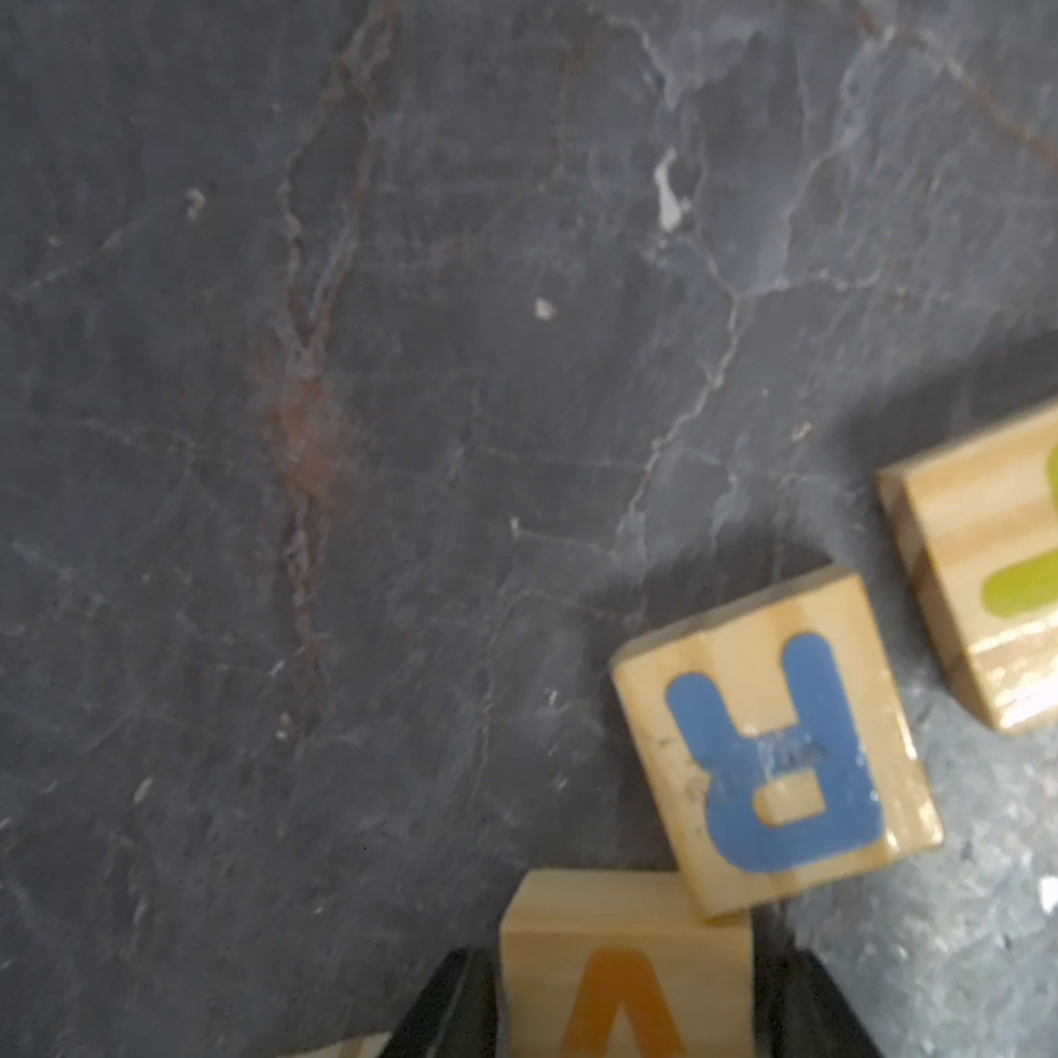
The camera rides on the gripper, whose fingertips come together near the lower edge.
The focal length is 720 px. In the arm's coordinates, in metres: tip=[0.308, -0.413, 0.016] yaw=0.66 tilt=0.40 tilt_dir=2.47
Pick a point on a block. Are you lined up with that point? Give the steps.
Block: pixel (623, 1034)
Going straight down, the gripper lands at: (626, 997)
Gap right in the picture ≈ 0.000 m
Gap up in the picture ≈ 0.002 m
Picture right, in the arm's axes = (cos(yaw), sin(yaw)) = (cos(0.66), sin(0.66)) = (0.790, 0.613)
Picture up, in the arm's axes = (-sin(yaw), cos(yaw)) = (-0.613, 0.790)
Move = gap right × picture right + gap up × picture up = 0.000 × (0.790, 0.613) + 0.002 × (-0.613, 0.790) = (-0.001, 0.002) m
Goal = tip + move = (0.308, -0.413) + (-0.001, 0.002) = (0.307, -0.411) m
Distance to move = √((-0.001)² + 0.002²) = 0.002 m
Lined up (within 0.02 m)? 0.002 < 0.02, so yes
